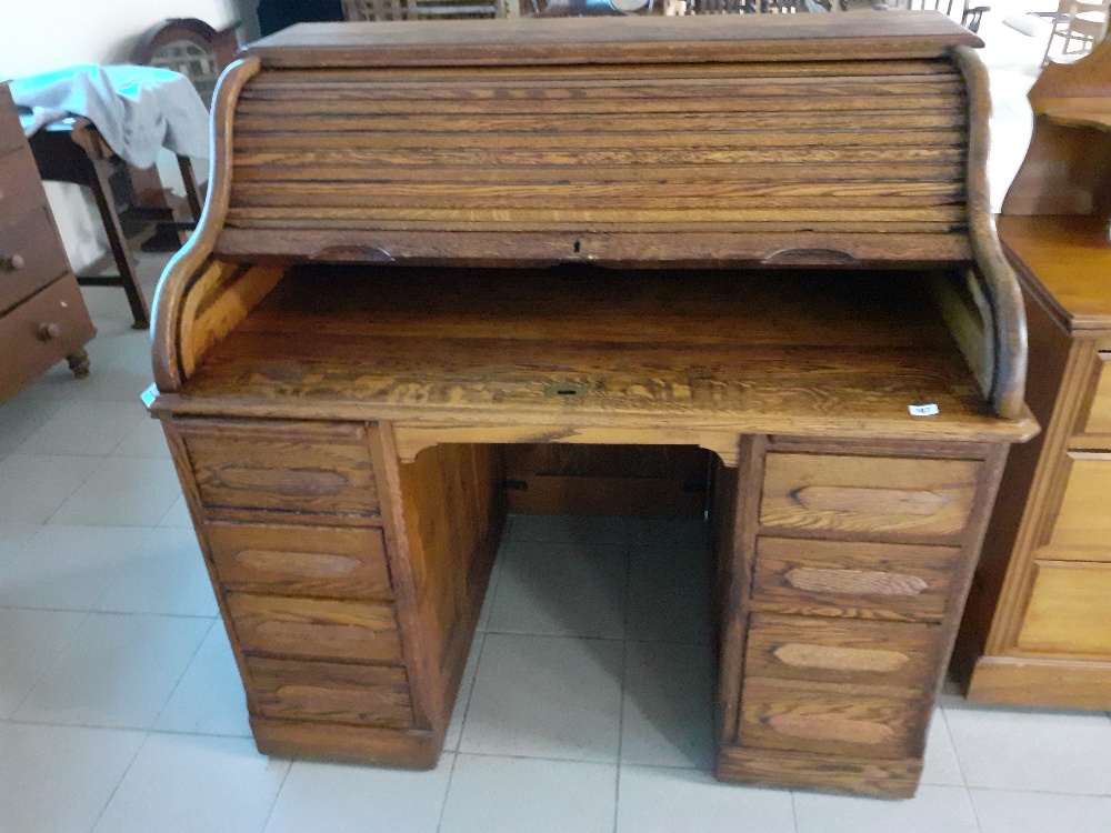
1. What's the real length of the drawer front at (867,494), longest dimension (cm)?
I'd put the drawer front at (867,494) at 33.1 cm.
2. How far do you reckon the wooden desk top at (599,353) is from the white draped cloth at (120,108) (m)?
Estimated: 2.411 m.
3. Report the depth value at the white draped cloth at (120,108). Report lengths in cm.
The white draped cloth at (120,108) sits about 392.4 cm away.
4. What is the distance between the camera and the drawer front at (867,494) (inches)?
It's 81.0 in away.
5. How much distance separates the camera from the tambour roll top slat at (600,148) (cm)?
It's 208.7 cm away.
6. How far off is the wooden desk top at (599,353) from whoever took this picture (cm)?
I'd estimate 213.7 cm.
